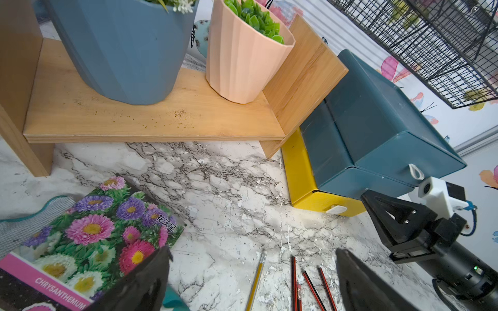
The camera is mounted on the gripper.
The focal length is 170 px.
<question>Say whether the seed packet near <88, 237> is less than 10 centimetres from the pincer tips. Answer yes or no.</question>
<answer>no</answer>
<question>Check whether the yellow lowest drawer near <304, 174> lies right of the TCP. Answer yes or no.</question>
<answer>yes</answer>
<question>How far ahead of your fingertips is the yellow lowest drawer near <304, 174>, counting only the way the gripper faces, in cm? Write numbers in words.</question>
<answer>twenty-two centimetres</answer>
